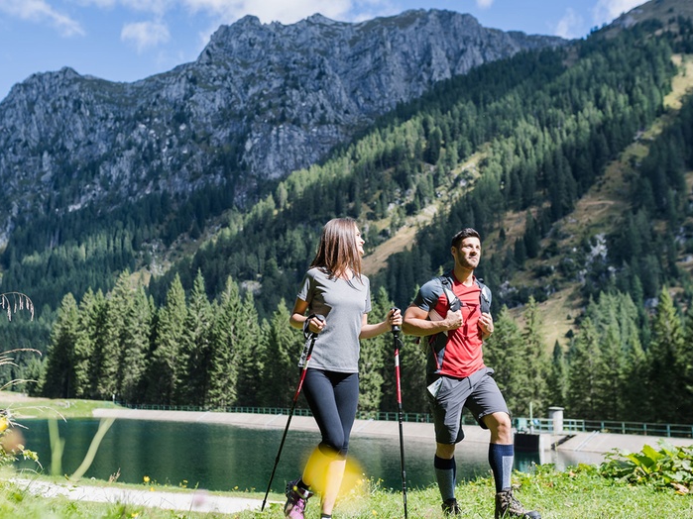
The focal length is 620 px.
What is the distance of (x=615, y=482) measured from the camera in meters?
8.83

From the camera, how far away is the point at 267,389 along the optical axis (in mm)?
67705

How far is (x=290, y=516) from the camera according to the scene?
5270 millimetres

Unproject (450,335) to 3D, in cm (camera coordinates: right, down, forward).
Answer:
(101, 74, 611)

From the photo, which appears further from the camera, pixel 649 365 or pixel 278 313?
pixel 278 313

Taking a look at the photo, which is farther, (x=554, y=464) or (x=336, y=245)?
(x=554, y=464)

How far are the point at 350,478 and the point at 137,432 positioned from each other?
147ft

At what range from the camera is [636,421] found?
156 ft

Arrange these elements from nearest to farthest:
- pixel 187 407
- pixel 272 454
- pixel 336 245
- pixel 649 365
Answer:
pixel 336 245, pixel 272 454, pixel 649 365, pixel 187 407

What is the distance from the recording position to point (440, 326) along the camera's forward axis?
5.86m

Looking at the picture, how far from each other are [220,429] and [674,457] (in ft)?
163

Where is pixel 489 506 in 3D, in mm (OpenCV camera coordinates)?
(1711, 2975, 7545)

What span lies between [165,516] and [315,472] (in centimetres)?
131

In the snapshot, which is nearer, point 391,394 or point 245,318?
point 391,394

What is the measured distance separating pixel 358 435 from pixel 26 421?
30.7 meters

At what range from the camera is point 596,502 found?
279 inches

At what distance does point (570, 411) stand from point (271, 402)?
99.2 ft

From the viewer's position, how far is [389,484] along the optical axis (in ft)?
79.6

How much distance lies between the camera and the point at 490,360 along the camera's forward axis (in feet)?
195

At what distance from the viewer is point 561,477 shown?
10.0 meters

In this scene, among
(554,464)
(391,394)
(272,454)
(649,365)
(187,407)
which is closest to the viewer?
(554,464)

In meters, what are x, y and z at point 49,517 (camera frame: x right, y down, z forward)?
(-1.07, 0.93, 2.19)

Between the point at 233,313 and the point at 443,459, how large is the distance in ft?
231
